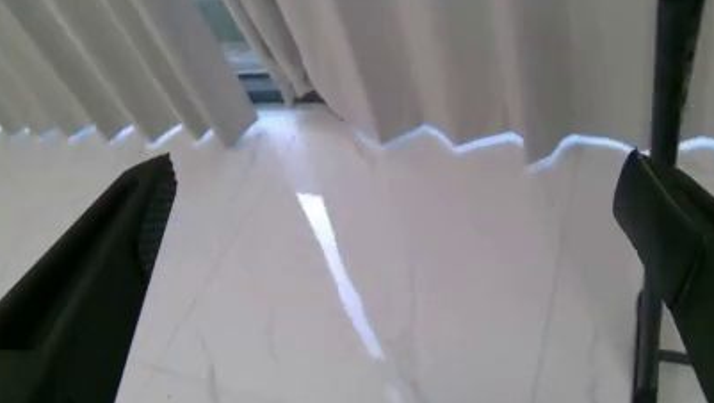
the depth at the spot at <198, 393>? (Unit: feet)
4.0 ft.
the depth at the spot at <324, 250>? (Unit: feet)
4.6 ft.
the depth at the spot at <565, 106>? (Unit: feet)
4.4 ft.
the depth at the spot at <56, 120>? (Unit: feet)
6.8 ft.
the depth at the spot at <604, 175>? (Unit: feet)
4.3 ft.
